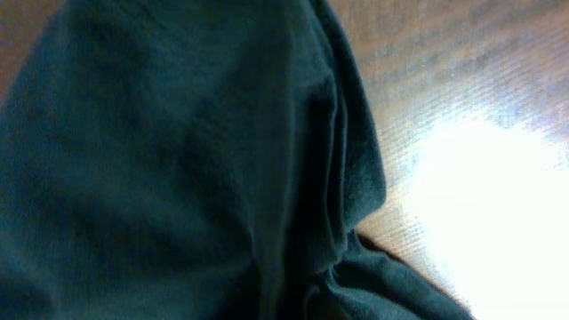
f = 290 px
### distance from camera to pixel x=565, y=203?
92mm

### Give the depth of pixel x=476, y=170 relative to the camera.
91mm

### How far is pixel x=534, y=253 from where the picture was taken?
98mm

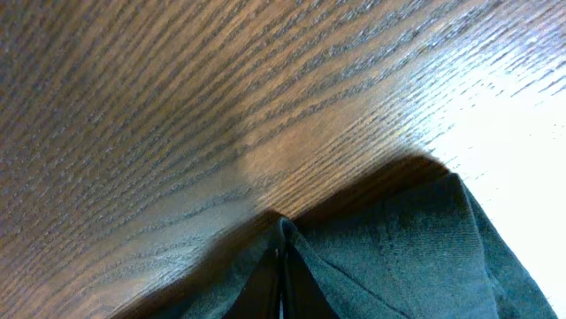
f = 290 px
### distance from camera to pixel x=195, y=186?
99mm

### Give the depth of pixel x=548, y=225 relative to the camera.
95mm

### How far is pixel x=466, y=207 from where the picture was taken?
86mm

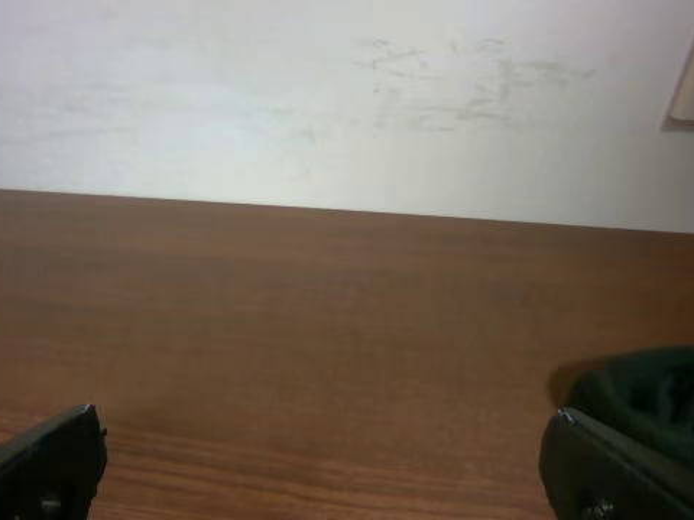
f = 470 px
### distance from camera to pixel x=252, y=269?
494mm

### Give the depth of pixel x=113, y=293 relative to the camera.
440mm

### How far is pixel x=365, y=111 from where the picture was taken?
587mm

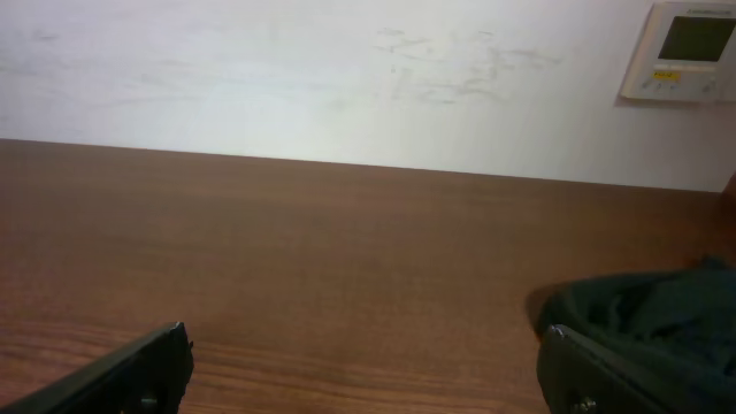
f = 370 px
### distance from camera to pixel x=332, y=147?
637mm

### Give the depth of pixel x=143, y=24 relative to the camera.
565mm

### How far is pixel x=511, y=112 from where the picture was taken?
583mm

